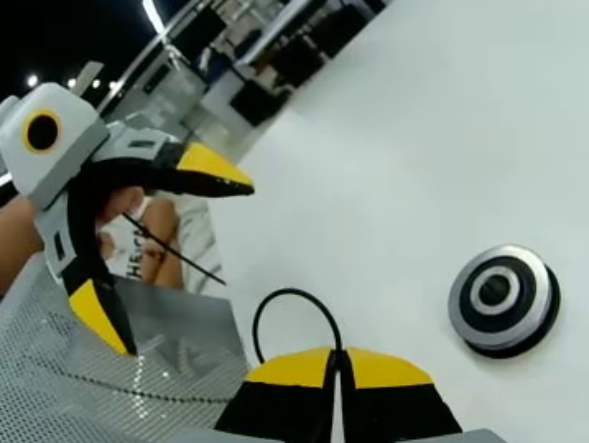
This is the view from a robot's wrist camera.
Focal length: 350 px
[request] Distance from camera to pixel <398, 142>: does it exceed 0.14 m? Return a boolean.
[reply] true
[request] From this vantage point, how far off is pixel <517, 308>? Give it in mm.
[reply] 101 mm
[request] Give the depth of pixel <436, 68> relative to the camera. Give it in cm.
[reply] 27.1 cm
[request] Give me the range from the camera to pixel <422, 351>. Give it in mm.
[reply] 142 mm
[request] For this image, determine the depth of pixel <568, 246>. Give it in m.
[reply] 0.111 m
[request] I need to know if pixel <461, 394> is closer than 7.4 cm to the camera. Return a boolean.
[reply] false
